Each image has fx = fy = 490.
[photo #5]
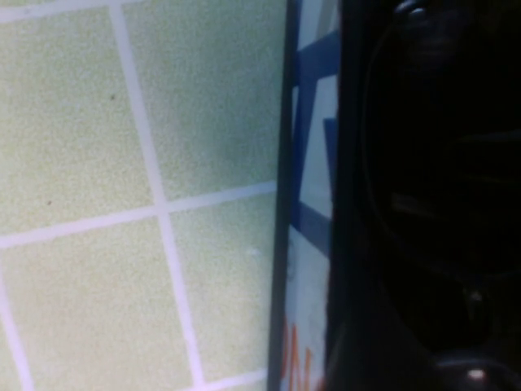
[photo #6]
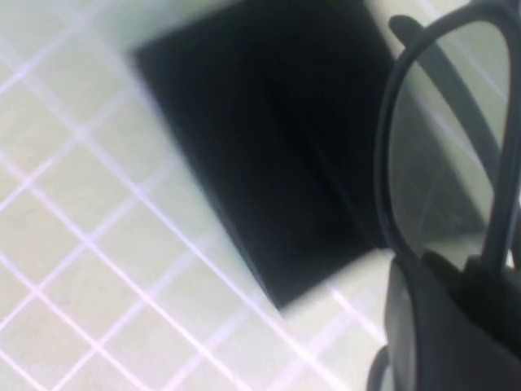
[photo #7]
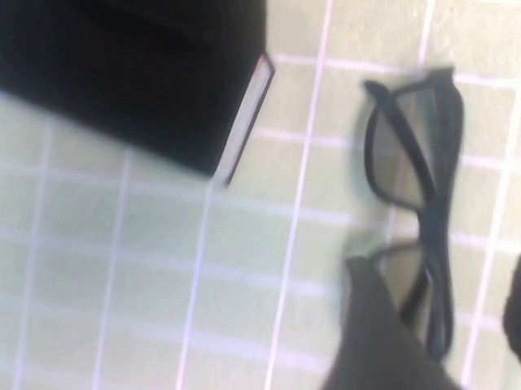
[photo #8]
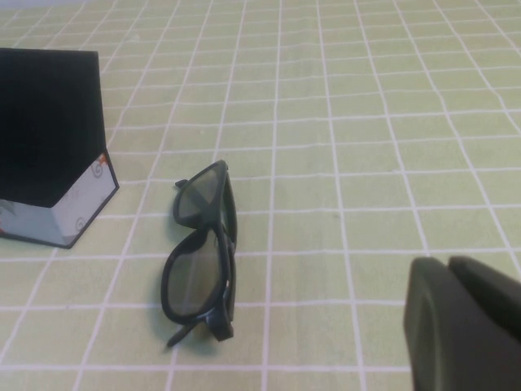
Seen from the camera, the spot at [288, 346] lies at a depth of 27 cm.
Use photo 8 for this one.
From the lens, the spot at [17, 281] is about 32 cm away.
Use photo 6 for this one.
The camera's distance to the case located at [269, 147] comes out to 27 cm.
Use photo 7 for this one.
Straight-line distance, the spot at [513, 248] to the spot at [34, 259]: 26 cm.
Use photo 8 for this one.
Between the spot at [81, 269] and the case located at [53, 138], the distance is 10 cm.
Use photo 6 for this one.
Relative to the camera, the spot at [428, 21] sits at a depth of 29 cm.
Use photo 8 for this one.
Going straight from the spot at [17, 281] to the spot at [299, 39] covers 40 cm.
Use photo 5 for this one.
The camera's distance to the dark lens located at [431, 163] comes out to 12 cm.
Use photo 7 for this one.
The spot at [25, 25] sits 25 cm from the camera.
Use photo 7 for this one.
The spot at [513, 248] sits 24 cm from the camera.
